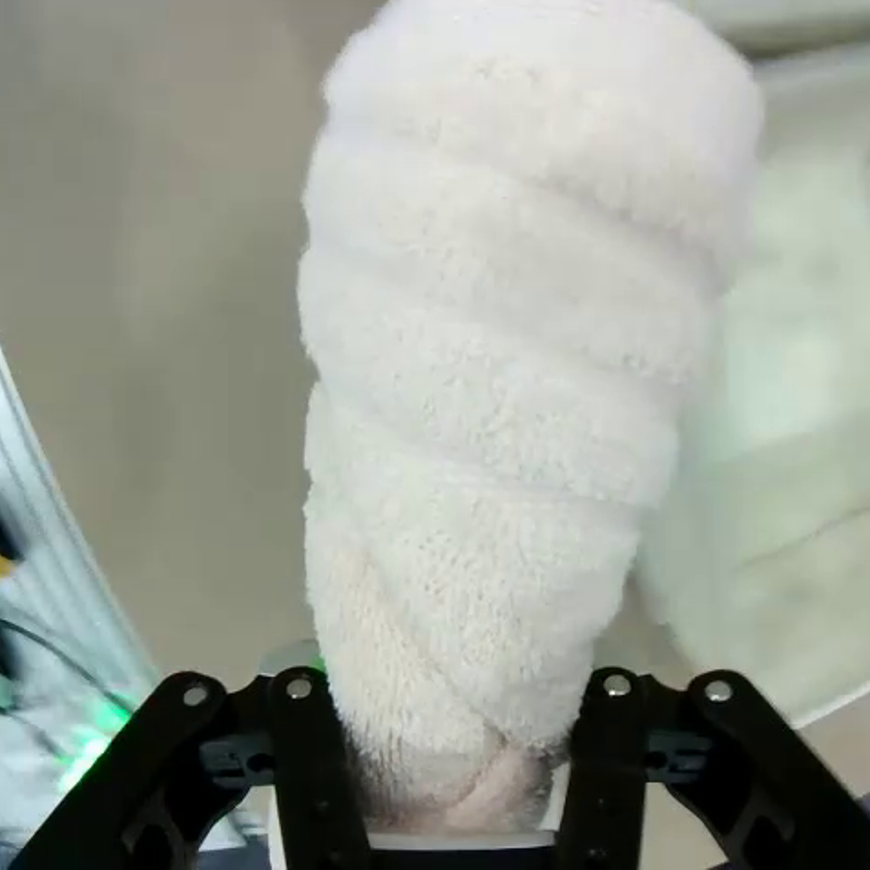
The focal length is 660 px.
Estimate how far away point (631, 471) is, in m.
0.088
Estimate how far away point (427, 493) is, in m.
0.088
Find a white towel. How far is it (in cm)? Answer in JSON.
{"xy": [531, 163], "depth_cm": 7.7}
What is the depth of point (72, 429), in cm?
33.2
